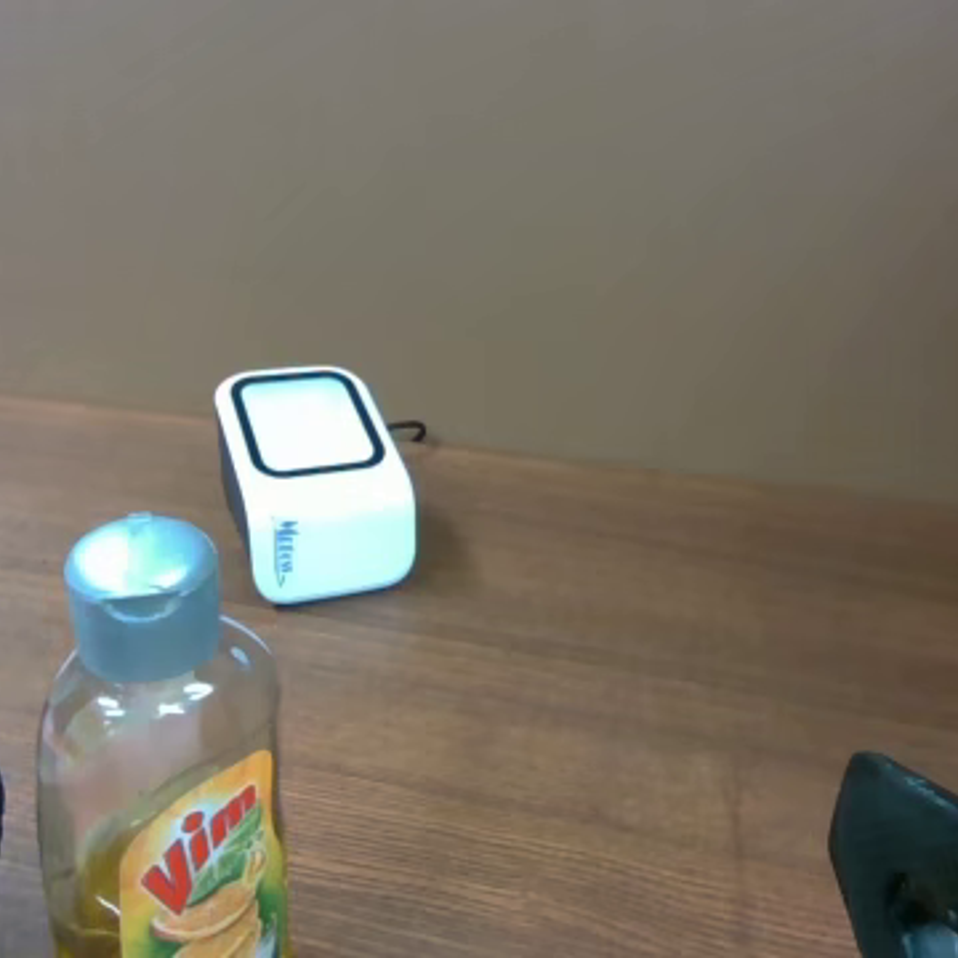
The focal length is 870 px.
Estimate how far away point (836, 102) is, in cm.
49.9
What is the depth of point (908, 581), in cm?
50.2
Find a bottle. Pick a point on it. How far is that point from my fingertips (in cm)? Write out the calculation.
Where the fingertips would meet: at (415, 794), depth ≈ 9.5 cm
Bottle: at (155, 757), depth ≈ 18.7 cm
Forward = object depth − fingertip depth = 18.7 − 9.5 = 9.2 cm
Right of the fingertips ≈ -5.7 cm
Down from the fingertips ≈ 2.6 cm
Total distance = √(forward² + right² + down²) = √(9.2² + (-5.7)² + 2.6²) = 11.1 cm
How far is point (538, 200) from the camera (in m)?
0.56
